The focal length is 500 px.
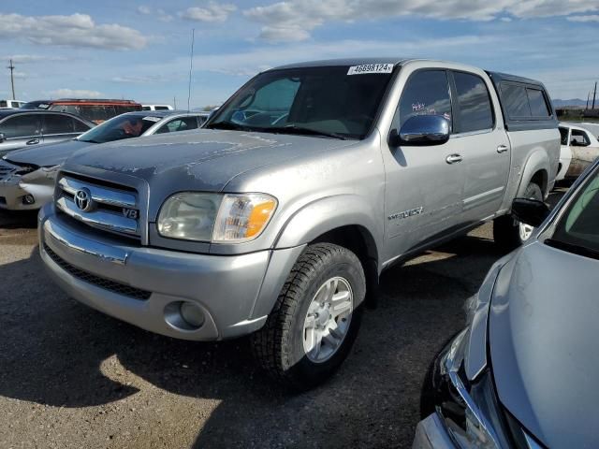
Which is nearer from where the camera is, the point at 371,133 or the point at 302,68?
the point at 371,133

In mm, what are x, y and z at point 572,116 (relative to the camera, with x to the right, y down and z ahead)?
(21851, -8658, 40188)

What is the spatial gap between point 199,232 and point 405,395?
4.84ft

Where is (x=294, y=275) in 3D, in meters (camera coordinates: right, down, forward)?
(-0.03, 0.26, 2.53)

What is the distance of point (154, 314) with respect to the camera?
2363mm

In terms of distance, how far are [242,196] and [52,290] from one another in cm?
267

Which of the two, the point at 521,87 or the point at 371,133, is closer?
the point at 371,133

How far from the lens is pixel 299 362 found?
2627 millimetres

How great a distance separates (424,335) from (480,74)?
8.15 ft

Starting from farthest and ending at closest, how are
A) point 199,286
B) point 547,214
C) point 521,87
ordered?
point 521,87
point 547,214
point 199,286

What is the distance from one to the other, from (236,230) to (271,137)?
1.08 metres

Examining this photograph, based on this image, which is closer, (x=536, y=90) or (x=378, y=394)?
(x=378, y=394)

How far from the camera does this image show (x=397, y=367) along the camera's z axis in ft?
10.2

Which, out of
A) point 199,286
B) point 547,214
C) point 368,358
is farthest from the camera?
point 368,358

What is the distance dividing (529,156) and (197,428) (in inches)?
163

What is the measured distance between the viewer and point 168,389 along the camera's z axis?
2.83 meters

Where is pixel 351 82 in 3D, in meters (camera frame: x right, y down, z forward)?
(0.36, -0.99, 3.49)

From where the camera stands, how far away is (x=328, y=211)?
261cm

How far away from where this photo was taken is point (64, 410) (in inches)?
103

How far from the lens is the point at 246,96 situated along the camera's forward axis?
405 centimetres

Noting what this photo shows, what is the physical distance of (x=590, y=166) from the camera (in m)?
2.51

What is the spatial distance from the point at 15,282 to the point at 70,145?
297cm

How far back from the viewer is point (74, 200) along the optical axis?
2.83 meters
